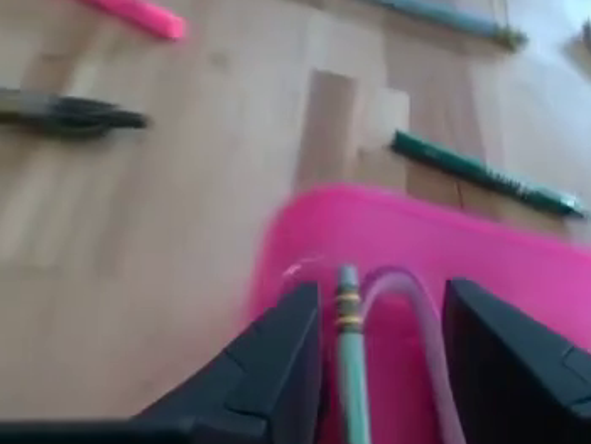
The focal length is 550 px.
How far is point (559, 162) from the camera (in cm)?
24.3
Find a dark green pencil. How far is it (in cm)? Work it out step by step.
Location: (487, 171)
Edge pixels: (392, 140), (588, 215)
Apparent span = sqrt((588 - 392)^2 + (215 - 140)^2) = 210 px
Physical span ≈ 8.7 cm
Distance from the camera = focal length * physical span / apparent span = 550 * 8.7 / 210 = 22.8 cm
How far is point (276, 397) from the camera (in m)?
0.062
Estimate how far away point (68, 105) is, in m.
0.186
